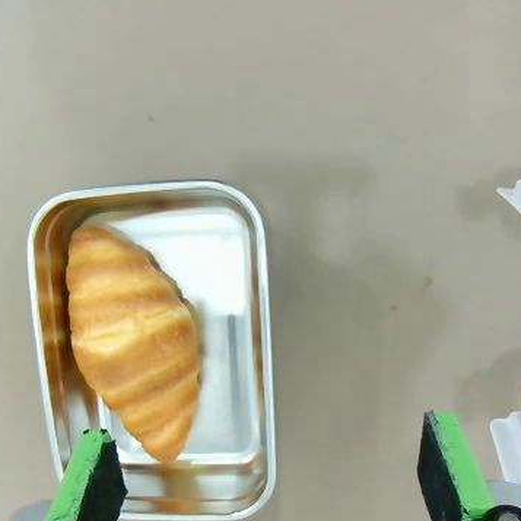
- Roughly how long would you say the golden croissant near column 134, row 332 is, in metres?
- ~0.121 meters
- Hey, how wide's the golden croissant near column 134, row 332, in metres?
- ~0.073 meters
- Say the depth of the golden croissant near column 134, row 332. [metres]
- ~0.277 meters
